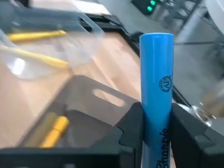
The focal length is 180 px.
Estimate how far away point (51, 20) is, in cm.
45.1
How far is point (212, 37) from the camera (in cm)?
375.7
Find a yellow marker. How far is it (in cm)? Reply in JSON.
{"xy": [53, 130], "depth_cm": 27.4}
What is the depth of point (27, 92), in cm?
31.9
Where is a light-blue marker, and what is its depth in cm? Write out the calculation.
Pixel: (156, 90)
Endpoints: (142, 108), (171, 108)
Size in the image = 171 - 142 = 29 px
Physical size ≈ 1.5 cm
Depth = focal length * physical size / size in the image = 180 * 1.5 / 29 = 9.3 cm
